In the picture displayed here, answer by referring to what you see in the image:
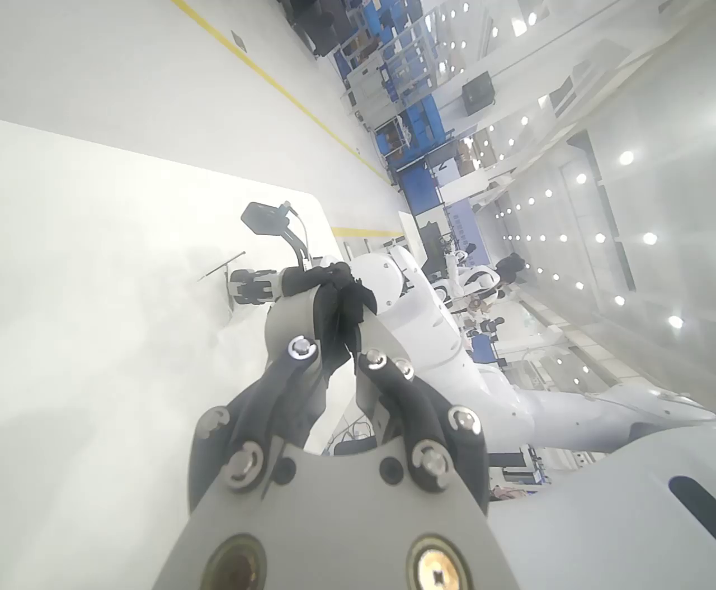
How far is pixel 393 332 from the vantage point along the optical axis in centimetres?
33.6

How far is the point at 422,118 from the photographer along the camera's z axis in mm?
4827

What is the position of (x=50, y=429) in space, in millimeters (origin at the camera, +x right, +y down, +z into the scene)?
(-258, 120, 218)

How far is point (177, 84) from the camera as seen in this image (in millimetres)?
1373

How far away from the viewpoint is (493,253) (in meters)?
6.226

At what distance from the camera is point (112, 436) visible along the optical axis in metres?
0.250

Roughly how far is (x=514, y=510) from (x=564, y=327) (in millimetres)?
6988

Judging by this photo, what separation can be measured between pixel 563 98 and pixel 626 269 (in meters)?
3.298

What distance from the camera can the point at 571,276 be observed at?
570.1 cm

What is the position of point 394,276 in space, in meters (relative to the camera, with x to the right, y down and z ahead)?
(0.058, -0.020, 0.289)

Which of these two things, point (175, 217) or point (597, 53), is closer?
point (175, 217)

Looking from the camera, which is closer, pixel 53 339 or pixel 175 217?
pixel 53 339

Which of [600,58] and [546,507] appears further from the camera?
[600,58]

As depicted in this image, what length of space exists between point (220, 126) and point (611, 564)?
2137 millimetres

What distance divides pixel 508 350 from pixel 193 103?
22.032 feet

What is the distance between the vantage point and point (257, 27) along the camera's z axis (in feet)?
7.969

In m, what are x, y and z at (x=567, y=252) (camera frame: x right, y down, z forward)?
(5.014, -0.909, 5.603)

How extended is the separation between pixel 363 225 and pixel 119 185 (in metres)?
3.166

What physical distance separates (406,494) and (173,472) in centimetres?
34.5

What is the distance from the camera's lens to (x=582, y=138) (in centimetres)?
465.8

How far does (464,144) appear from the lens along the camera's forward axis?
551.1cm

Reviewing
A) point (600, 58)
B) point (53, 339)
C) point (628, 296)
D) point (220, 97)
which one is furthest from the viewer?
point (628, 296)

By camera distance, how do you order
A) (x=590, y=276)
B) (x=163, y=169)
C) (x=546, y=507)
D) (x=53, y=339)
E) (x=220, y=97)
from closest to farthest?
1. (x=53, y=339)
2. (x=546, y=507)
3. (x=163, y=169)
4. (x=220, y=97)
5. (x=590, y=276)
